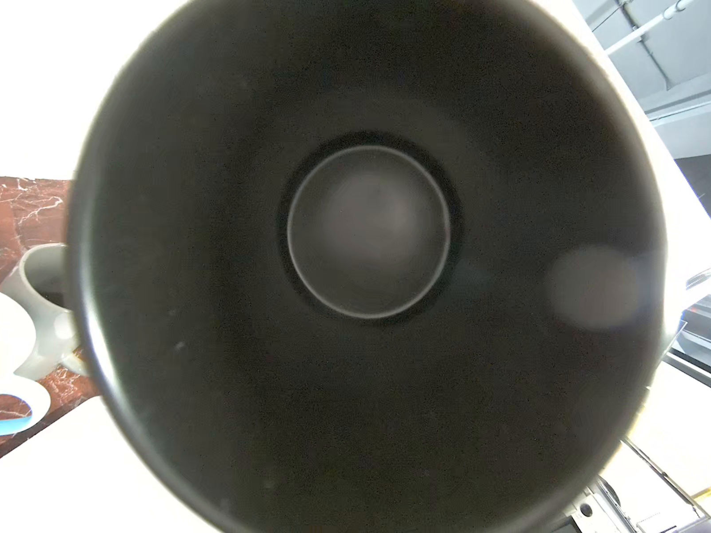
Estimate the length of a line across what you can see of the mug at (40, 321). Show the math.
Physical size ≈ 12.1 cm
Endpoints: (29, 249), (48, 373)
Size in the image = √((48 − 29)² + (373 − 249)²) = 125 px
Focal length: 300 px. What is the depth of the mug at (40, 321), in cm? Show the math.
Distance from the camera = focal length × physical size ÷ size in the image = 300 × 12.1 ÷ 125 = 29.0 cm
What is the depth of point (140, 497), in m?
0.315
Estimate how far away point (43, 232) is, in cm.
41.1
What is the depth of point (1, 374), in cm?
21.2
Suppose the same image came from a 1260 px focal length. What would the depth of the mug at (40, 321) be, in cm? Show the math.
Distance from the camera = focal length × physical size ÷ size in the image = 1260 × 12.1 ÷ 125 = 122.0 cm
